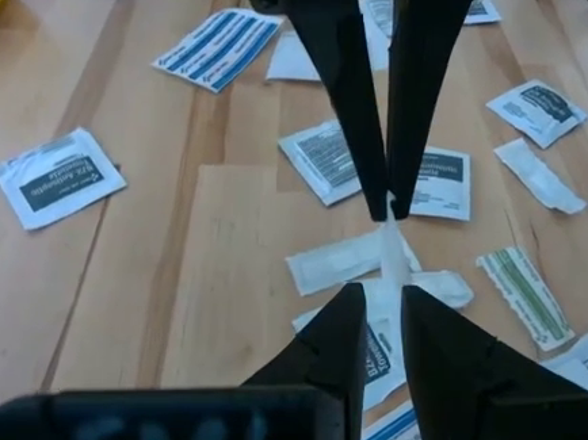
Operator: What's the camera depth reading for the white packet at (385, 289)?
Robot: Around 8.2in.
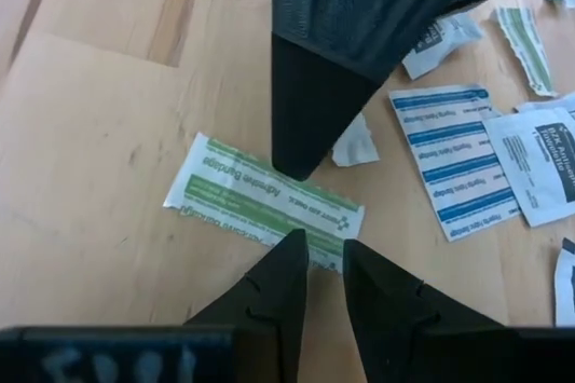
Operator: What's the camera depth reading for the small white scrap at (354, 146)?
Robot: Around 5.1in.
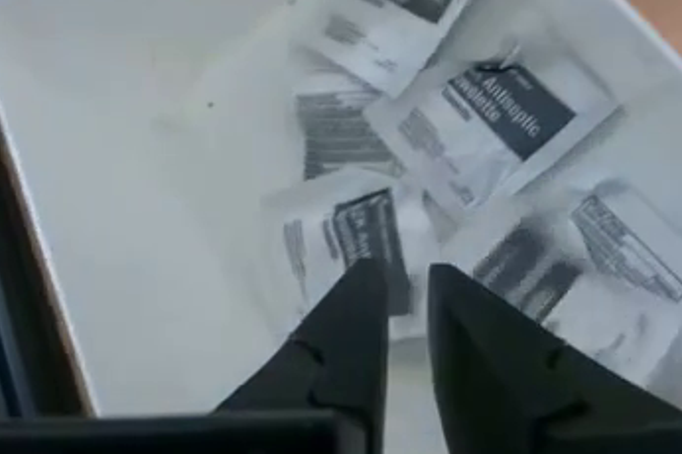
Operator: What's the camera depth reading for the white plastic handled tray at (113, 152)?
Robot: Around 7.4in.
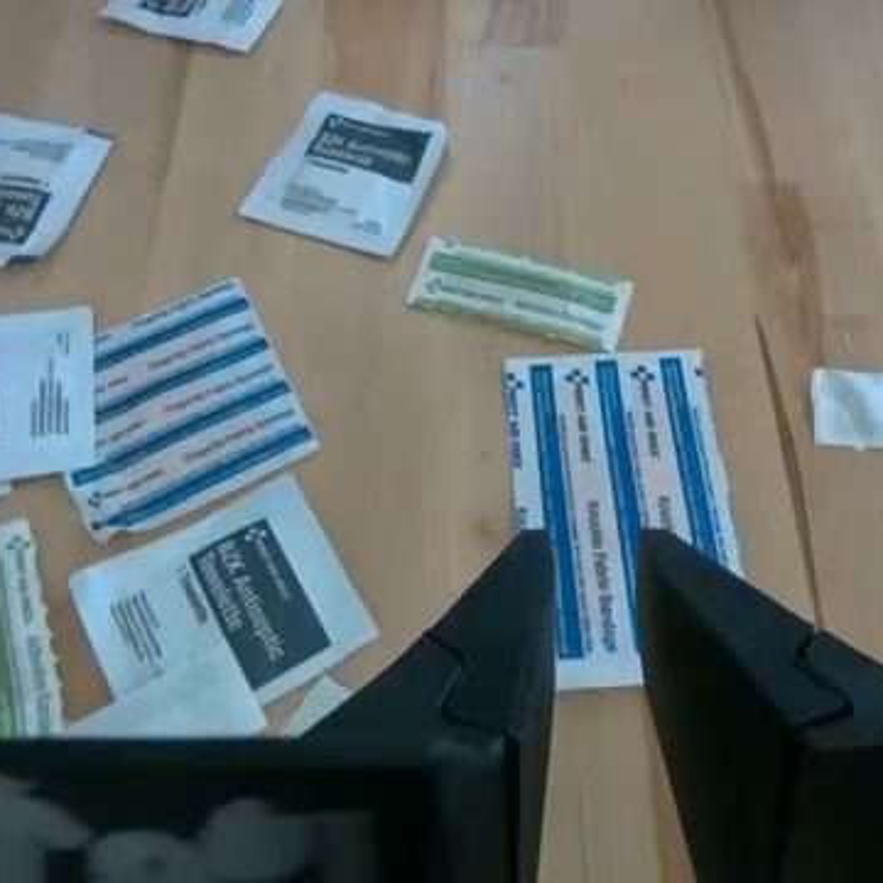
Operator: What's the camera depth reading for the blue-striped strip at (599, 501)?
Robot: Around 7.9in.
